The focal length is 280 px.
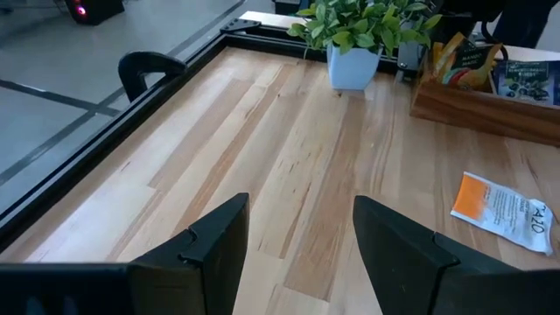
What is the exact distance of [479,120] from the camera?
13.83 inches

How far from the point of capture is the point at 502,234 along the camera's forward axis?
25.4 centimetres

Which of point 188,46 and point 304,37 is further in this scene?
point 188,46

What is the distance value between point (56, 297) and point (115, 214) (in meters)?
0.27

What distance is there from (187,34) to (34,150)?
5.456 feet

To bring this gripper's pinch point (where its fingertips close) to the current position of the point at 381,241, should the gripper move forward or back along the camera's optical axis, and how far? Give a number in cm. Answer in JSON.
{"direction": "back", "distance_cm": 2.6}

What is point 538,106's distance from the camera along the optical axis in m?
0.32

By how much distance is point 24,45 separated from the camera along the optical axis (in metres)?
2.51

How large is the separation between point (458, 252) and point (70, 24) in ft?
12.54

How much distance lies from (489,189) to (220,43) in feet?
1.49

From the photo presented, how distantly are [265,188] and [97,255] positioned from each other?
15.9 cm

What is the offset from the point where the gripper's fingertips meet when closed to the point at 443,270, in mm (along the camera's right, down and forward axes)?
(23, 4, -51)

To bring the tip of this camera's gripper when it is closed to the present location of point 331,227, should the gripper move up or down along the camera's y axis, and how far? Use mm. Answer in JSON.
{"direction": "down", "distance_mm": 44}

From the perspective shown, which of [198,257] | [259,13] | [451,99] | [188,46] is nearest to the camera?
[198,257]

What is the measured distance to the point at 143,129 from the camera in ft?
1.17

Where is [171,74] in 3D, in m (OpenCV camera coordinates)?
(-0.162, -0.125, 0.416)

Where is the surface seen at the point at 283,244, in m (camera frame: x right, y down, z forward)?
(0.002, 0.074, 0.249)

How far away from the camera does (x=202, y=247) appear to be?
6.5 cm

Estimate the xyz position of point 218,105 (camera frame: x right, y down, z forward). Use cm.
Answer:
(-8.8, -7.6, 39.4)

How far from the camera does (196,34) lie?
267.4 cm

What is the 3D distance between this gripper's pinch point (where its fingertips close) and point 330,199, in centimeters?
17.9

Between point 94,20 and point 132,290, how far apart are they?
366.2 centimetres

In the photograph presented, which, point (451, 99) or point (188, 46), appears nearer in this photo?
point (451, 99)

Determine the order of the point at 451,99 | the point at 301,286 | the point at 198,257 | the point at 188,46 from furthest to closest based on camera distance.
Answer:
the point at 188,46, the point at 451,99, the point at 301,286, the point at 198,257

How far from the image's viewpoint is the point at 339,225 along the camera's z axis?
0.864ft

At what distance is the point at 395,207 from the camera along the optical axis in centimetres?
27.7

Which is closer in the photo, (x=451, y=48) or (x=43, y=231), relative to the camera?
(x=43, y=231)
